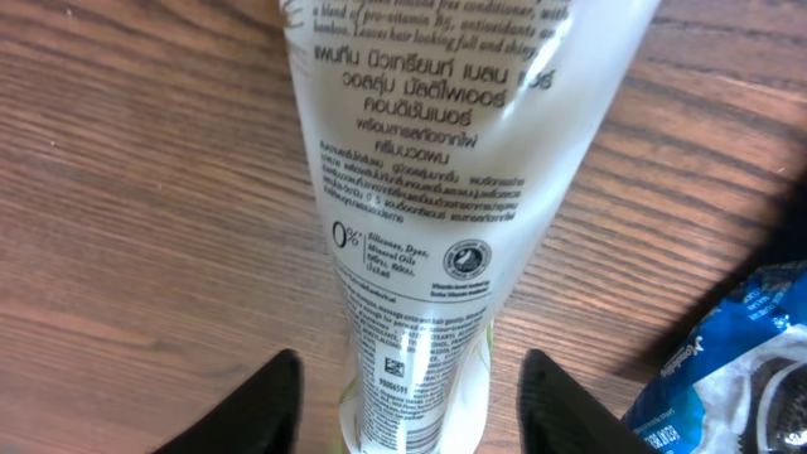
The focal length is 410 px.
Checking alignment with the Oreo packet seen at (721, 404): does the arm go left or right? Right
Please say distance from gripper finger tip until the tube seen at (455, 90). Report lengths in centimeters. 6.7 cm
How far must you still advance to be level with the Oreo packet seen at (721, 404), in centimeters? 0.5 cm
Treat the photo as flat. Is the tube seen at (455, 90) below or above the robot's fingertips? Above
